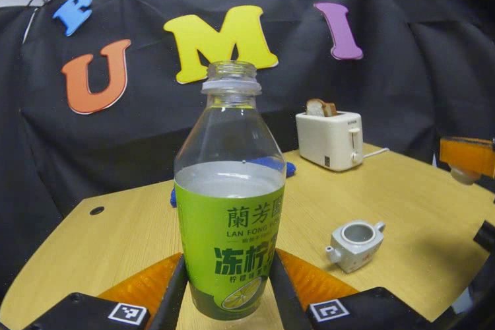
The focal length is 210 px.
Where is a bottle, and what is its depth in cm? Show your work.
Position in the image: (229, 159)
Endpoints: (175, 190), (283, 190)
Span in pixels = 283 − 175 = 108 px
True span ≈ 5.3 cm
Distance from the camera = focal length × true span / span in pixels = 210 × 5.3 / 108 = 10.3 cm
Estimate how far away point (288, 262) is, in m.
0.121
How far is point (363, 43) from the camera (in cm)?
52.6
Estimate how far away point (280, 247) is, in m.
0.299
